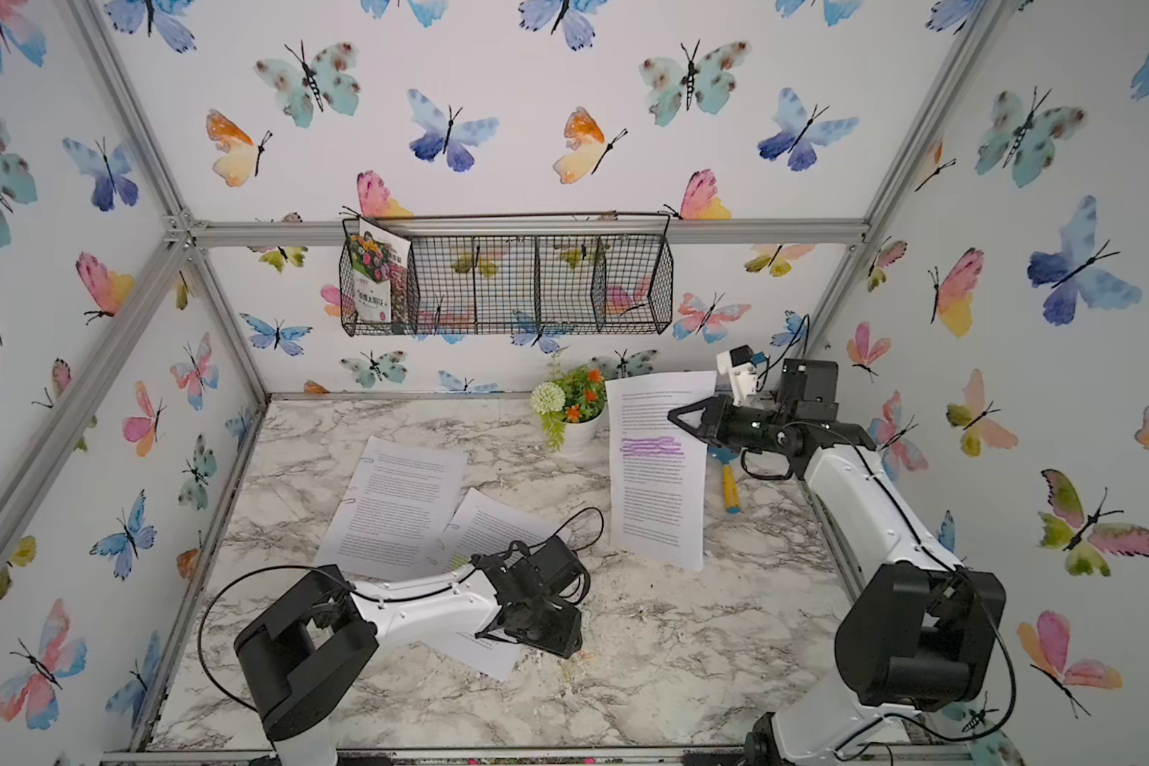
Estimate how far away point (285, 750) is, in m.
0.551
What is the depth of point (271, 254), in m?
1.004
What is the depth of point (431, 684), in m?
0.843
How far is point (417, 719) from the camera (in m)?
0.811
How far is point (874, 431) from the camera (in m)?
0.973
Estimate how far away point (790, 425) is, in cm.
65.2
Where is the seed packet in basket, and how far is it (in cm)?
(376, 256), 90.1 cm
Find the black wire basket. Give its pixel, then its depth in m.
(564, 271), 0.987 m
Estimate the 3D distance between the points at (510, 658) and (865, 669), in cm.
50.8
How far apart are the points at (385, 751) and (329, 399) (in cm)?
74.5
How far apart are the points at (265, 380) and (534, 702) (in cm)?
88.8
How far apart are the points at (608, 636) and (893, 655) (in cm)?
47.3
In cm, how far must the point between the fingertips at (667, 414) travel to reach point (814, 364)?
22.3
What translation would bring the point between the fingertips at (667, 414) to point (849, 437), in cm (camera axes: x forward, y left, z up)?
-22.6, -13.4, -4.0
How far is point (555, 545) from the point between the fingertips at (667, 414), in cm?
30.3
